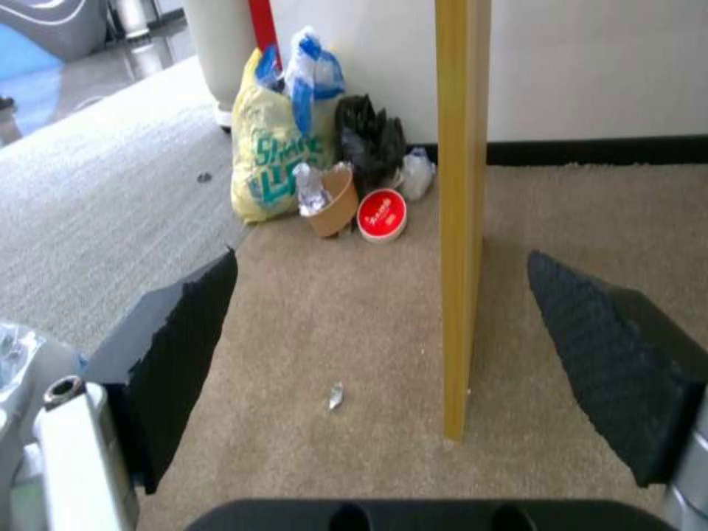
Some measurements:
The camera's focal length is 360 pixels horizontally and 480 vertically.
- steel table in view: N
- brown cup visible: Y
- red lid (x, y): <381, 214>
